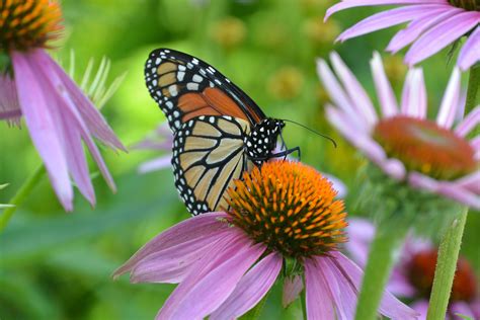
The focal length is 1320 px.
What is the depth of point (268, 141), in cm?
41.3
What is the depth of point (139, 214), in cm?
52.2
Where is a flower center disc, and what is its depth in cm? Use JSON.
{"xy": [289, 209], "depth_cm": 35.4}
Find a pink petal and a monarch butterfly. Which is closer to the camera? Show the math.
Pink petal: pixel (42, 126), depth: about 32.0 cm
Monarch butterfly: pixel (208, 128), depth: about 42.0 cm
Comparison: 32.0 < 42.0
Answer: pink petal
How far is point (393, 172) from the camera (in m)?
0.271
